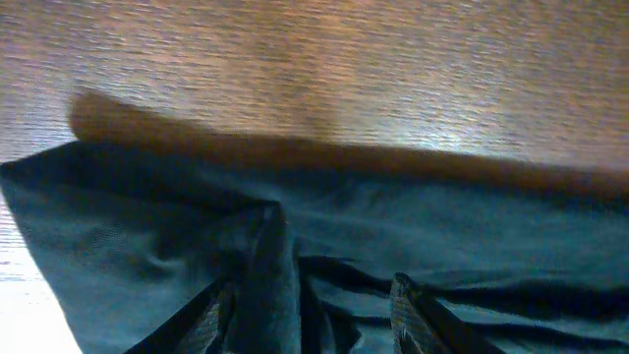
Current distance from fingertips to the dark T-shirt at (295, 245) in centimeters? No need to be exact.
3

